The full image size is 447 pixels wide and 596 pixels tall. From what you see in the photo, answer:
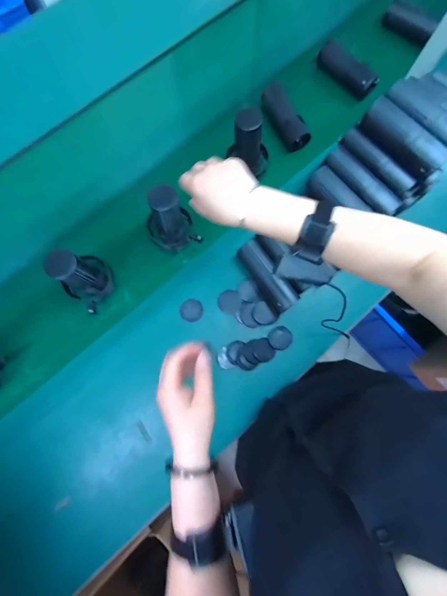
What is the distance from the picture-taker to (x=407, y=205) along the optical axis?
63.2 centimetres

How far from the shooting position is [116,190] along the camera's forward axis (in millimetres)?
893

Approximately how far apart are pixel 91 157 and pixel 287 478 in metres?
0.949

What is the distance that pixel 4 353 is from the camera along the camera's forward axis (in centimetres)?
63.1

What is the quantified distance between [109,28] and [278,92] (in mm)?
565

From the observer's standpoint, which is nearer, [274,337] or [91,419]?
[274,337]

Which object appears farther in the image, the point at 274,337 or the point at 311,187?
the point at 274,337

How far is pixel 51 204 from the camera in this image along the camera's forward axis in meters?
0.791

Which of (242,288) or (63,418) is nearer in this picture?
(242,288)

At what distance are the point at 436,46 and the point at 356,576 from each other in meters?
0.895

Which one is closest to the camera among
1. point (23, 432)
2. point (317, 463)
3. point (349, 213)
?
point (317, 463)

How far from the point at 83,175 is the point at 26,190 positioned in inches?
6.35

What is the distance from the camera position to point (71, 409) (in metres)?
0.698

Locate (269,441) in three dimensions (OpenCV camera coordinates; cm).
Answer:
(5.5, 17.2, 34.1)

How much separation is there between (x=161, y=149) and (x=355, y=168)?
0.648m

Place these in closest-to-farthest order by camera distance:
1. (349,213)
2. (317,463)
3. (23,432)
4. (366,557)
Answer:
(366,557) < (317,463) < (349,213) < (23,432)

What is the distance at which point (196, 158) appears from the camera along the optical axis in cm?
97.0

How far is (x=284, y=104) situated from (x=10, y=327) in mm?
829

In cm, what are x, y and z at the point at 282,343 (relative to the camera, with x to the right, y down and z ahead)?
(12.8, 9.7, 61.4)

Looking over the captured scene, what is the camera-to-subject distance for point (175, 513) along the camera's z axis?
31.5 centimetres

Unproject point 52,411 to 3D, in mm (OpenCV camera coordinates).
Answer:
(-420, 279, 699)

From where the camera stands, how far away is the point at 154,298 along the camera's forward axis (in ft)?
2.277

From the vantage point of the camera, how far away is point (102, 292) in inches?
23.81
